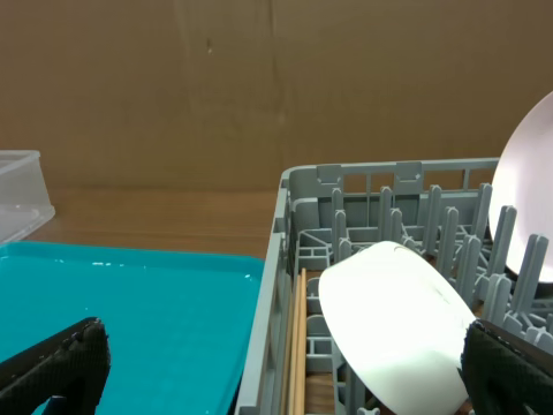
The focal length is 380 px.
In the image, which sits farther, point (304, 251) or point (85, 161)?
point (85, 161)

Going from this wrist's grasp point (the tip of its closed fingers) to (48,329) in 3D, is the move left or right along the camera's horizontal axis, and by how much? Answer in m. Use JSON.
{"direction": "left", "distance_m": 0.229}

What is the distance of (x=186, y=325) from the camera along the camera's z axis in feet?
1.209

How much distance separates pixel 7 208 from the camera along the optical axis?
53.9cm

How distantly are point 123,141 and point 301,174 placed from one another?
14.98 inches

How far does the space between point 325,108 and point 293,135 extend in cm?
6.7

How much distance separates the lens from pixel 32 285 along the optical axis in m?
0.449

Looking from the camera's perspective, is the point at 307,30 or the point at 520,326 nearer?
the point at 520,326

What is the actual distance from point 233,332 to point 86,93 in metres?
0.514

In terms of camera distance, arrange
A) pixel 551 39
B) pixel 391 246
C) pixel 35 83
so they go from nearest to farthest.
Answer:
pixel 391 246, pixel 551 39, pixel 35 83

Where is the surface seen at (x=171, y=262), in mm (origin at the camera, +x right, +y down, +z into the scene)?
(-129, 67, 462)

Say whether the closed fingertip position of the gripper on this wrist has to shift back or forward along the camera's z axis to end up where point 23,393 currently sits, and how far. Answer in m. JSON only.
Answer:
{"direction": "back", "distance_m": 0.028}

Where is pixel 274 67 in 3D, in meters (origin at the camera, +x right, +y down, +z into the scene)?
(-0.002, -0.211, 0.563)

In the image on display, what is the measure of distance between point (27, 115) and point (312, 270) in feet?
2.024

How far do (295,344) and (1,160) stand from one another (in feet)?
1.957

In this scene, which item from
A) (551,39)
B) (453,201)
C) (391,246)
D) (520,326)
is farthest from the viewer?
(551,39)

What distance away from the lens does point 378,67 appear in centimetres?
53.5

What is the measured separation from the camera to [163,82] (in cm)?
60.8

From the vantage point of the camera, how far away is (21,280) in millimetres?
461

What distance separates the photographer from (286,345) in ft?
0.904

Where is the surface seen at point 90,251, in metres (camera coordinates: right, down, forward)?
(-0.241, 0.058, 0.488)

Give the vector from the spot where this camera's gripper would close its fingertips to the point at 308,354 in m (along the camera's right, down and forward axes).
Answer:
(0.023, 0.082, 0.202)

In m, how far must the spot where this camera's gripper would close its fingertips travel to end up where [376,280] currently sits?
0.132

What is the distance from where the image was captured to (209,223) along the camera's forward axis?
22.27 inches

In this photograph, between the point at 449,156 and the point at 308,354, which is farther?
the point at 449,156

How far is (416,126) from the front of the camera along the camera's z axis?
1.838 ft

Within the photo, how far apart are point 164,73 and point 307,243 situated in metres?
0.365
